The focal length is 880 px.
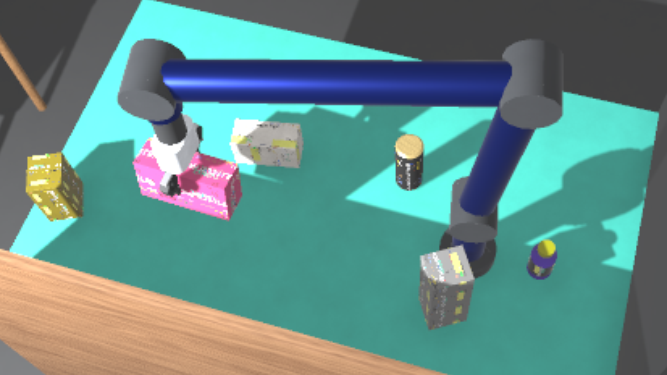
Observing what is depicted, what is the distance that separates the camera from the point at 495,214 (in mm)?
1447

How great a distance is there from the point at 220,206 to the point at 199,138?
12.0 centimetres

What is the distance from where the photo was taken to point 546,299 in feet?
5.219

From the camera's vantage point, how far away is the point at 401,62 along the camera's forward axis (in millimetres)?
1162

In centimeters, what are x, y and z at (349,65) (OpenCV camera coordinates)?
(2.2, -16.3, 117.1)

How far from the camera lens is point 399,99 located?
45.66 inches

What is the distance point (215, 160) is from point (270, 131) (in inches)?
9.95

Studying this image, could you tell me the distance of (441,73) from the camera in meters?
1.137

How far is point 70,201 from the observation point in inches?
65.93

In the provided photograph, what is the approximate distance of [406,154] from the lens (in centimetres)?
159.9

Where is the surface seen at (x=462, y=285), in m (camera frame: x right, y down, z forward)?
(0.210, 0.159, 1.416)

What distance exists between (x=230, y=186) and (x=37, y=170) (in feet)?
1.363

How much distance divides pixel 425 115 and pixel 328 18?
1.208m

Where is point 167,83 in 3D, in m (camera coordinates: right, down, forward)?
(-0.230, -0.145, 1.225)

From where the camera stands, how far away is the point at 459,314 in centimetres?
154.2

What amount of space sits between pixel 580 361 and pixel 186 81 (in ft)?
2.771

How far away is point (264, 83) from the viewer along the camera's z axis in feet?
3.910
